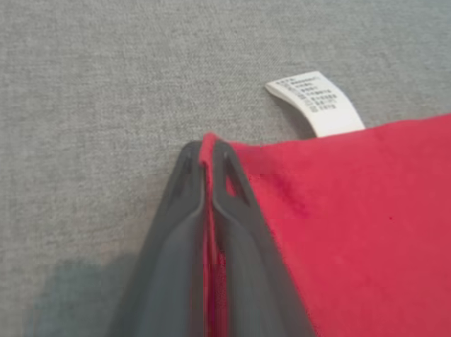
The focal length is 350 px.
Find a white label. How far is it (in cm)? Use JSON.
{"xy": [317, 102], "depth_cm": 12.6}
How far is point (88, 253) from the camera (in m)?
0.090
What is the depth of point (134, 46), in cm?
12.9
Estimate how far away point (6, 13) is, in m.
0.125
